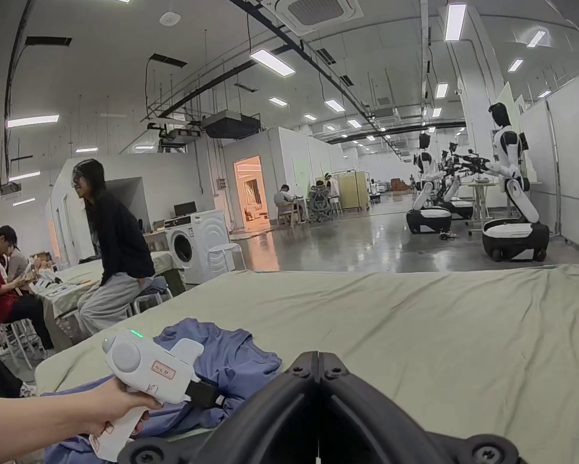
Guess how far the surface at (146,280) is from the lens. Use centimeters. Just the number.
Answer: 132.9
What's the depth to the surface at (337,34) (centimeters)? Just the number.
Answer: 521.3
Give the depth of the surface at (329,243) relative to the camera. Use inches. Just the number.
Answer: 169.3
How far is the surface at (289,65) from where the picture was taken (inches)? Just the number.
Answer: 170.0
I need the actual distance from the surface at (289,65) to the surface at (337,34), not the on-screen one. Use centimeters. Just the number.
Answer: 247.4
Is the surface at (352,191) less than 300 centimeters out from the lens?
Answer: Nope.
